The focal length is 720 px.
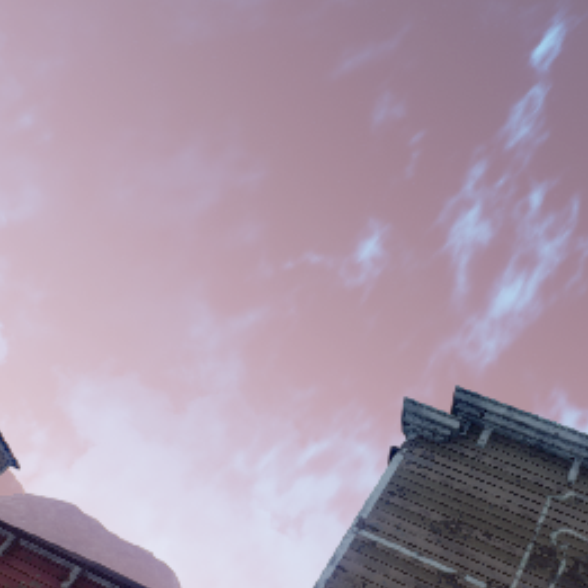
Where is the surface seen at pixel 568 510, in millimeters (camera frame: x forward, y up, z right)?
(12524, -4126, 5207)

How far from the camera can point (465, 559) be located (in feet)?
39.1

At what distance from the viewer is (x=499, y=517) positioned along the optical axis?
494 inches

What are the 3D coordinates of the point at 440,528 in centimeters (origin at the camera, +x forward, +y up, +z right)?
(1247, -436, 270)

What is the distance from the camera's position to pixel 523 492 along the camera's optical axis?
42.4ft

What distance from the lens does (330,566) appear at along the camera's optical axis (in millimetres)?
12029

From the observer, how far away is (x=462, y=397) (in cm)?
1453

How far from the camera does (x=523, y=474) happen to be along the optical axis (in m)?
13.3

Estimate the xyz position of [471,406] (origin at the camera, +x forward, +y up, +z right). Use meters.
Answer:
(14.45, -2.42, 3.74)

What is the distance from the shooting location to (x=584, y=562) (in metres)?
11.6

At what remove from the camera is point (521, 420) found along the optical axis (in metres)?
13.9

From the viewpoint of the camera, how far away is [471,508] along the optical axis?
41.9 ft
